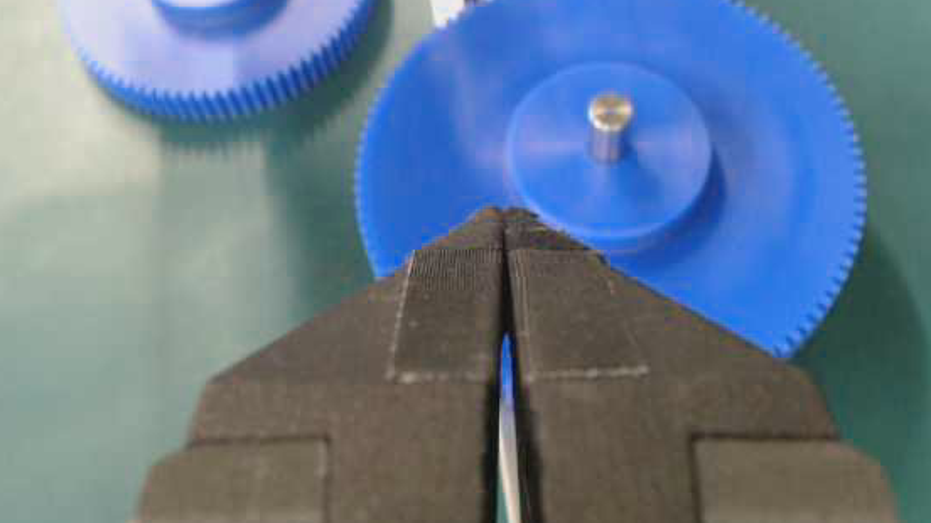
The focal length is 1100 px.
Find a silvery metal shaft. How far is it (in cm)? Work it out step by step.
Location: (609, 110)
Edge pixels: (599, 161), (614, 93)
Size in pixels = √((614 − 599)² + (161 − 93)²) = 70 px
Actual size ≈ 1.9 cm
Distance from the camera = focal length × actual size ÷ size in pixels = 1100 × 1.9 ÷ 70 = 29.9 cm
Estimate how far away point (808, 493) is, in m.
0.079
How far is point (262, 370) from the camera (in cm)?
9.7
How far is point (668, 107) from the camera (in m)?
0.313
